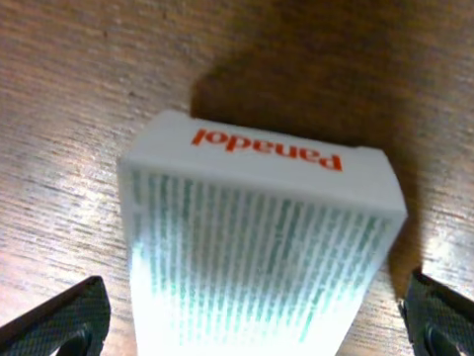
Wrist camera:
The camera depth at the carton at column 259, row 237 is 6 centimetres.
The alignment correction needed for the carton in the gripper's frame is 0 centimetres right and 3 centimetres up.
